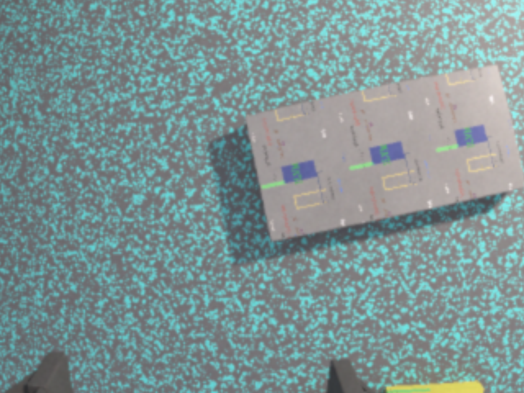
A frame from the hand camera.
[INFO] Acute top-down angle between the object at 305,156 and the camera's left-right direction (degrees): 12
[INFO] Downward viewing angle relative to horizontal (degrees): 82
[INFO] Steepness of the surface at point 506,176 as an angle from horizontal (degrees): 0
